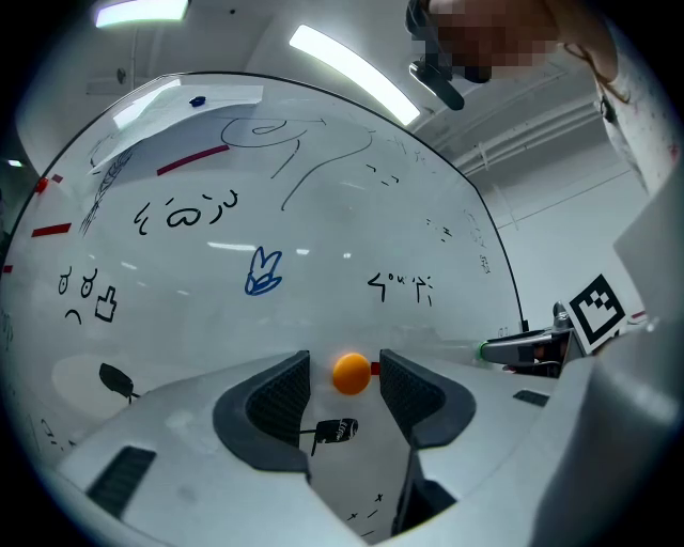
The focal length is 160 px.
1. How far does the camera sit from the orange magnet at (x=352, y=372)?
10.4 centimetres
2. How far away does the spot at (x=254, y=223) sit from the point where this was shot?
11.8 centimetres
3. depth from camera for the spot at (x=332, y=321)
11.9 centimetres
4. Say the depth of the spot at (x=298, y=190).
14.5 centimetres
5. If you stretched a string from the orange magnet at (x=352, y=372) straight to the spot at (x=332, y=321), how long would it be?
4.0 centimetres
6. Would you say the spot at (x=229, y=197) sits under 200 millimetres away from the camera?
yes
